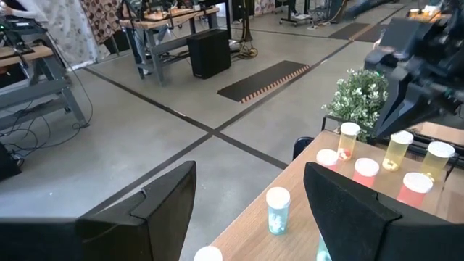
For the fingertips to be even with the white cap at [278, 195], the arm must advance 0.140 metres.
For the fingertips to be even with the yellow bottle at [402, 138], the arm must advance 0.231 metres.
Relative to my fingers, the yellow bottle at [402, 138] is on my right.
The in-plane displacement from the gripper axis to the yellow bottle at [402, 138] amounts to 0.243 metres right and 0.073 metres down.
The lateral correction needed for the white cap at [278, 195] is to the right.
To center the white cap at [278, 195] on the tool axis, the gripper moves 0.042 metres right and 0.110 metres down.
